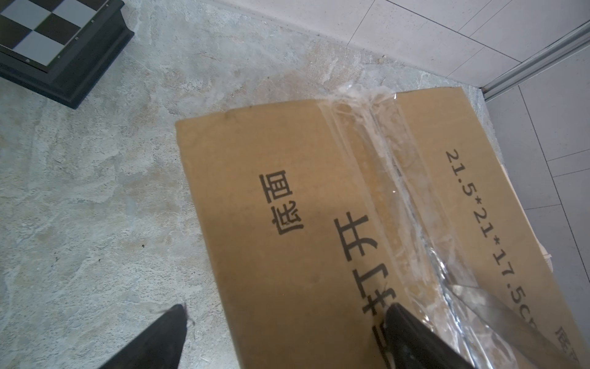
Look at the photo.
Can you tell me whether the blade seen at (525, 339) or the box seen at (386, 219) is farther from the gripper's fingertips? the blade
Should the robot move its gripper left or right to get away from the checkered board seen at (40, 25)? right
Considering only up and down in the image, which one takes the gripper away from the checkered board seen at (40, 25)? down
